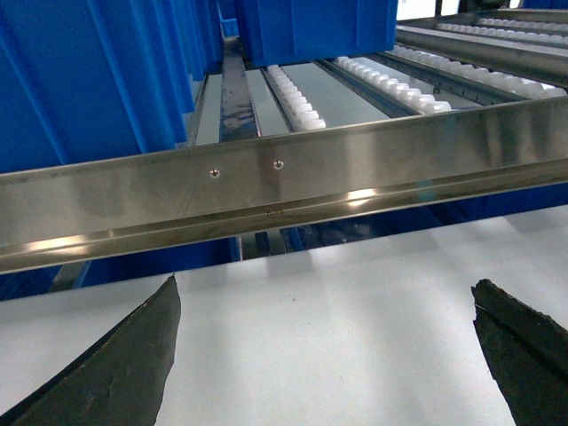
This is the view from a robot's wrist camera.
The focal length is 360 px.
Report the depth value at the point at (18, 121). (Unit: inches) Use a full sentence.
Measured from the camera, the point at (18, 121) is 10.8 in away.
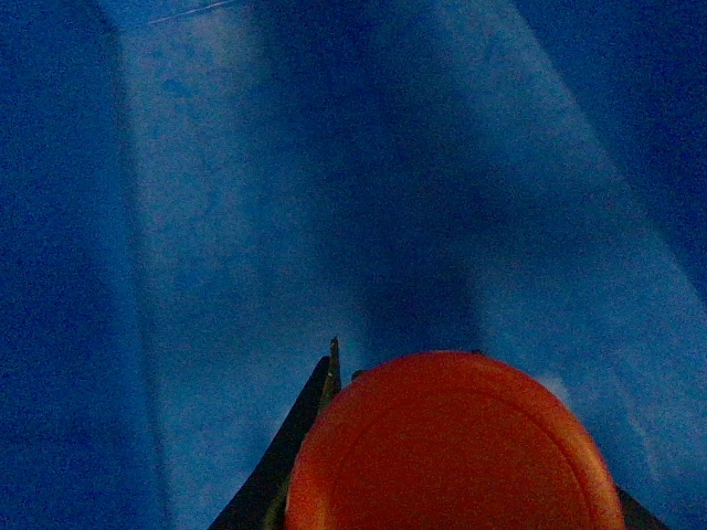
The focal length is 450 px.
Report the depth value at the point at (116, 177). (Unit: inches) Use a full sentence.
Measured from the camera, the point at (116, 177) is 11.4 in away.
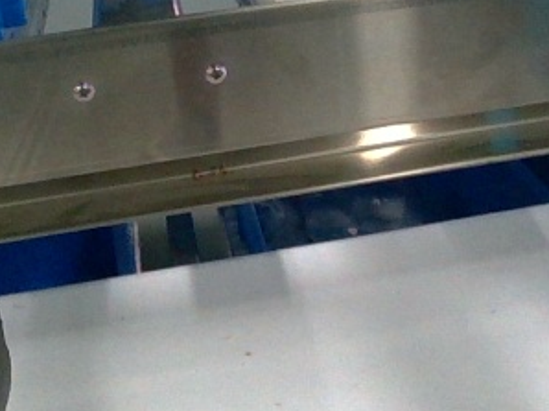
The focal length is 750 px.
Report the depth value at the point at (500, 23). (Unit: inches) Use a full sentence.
Measured from the camera, the point at (500, 23) is 12.9 in away.
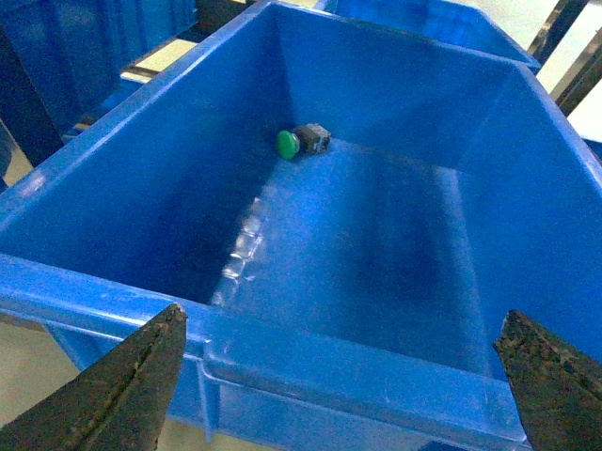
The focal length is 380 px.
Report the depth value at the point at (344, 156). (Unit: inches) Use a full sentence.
Measured from the camera, the point at (344, 156) is 22.0 in away.
